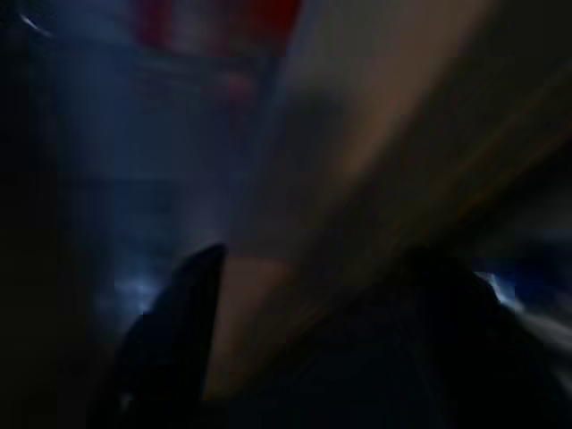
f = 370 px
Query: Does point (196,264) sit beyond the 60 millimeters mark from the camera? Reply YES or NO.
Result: YES
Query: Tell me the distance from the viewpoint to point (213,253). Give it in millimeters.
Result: 101 millimeters
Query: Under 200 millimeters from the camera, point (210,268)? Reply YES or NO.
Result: YES
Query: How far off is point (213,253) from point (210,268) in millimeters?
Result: 7 millimeters
